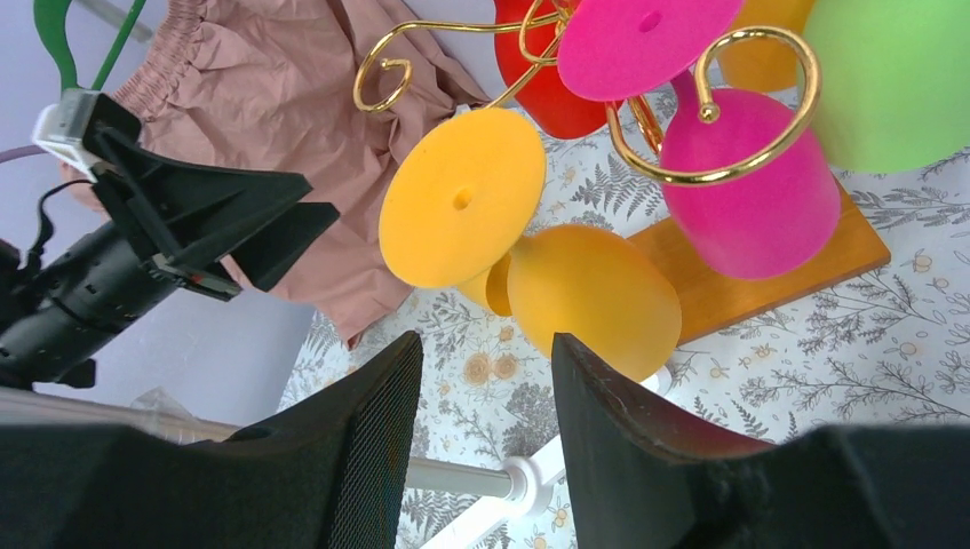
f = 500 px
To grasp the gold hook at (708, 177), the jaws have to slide right.
